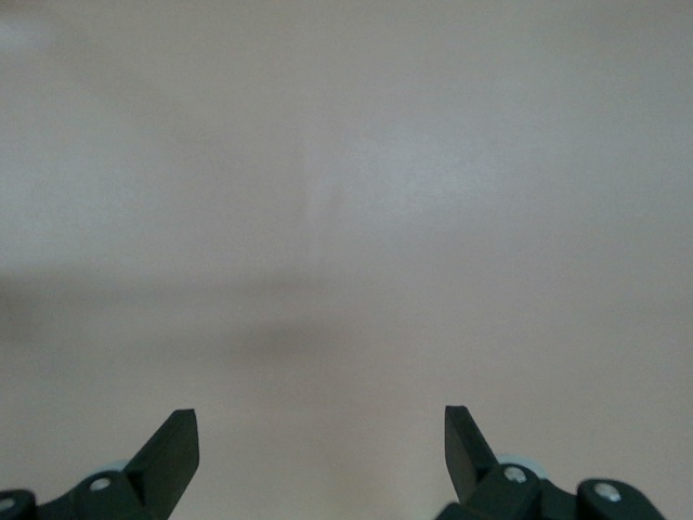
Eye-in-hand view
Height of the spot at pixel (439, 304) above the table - 0 mm
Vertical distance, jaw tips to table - 483 mm
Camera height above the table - 639 mm
